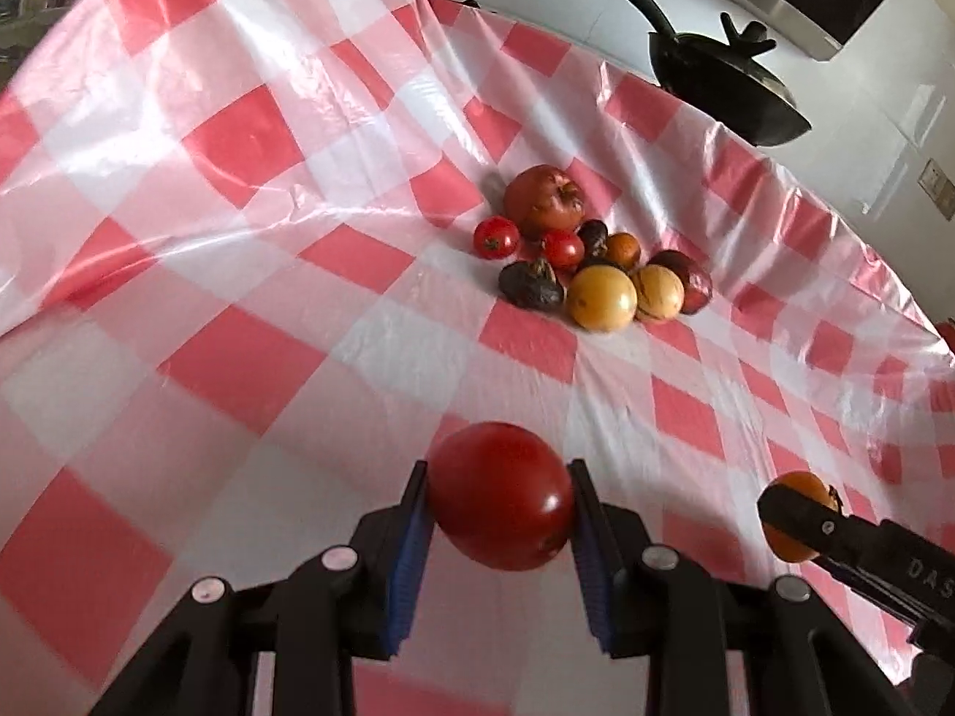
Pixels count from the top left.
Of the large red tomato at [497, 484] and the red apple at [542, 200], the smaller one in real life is the large red tomato.
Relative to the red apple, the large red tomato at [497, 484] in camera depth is closer.
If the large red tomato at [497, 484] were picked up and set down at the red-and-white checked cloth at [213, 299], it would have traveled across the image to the left.
